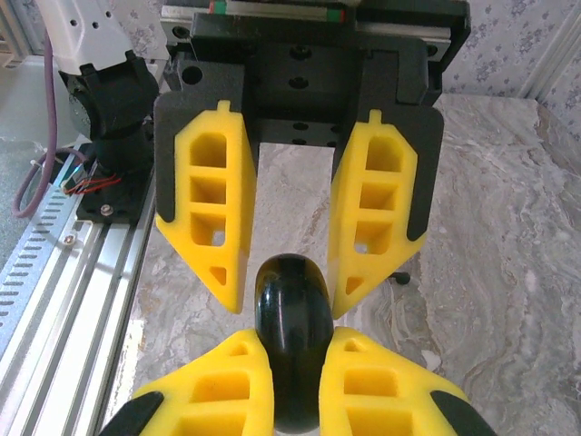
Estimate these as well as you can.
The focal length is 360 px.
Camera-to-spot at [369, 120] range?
Approx. 10.3 cm.

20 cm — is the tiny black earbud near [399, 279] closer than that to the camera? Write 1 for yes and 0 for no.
0

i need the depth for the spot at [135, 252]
Approx. 39.2 cm.

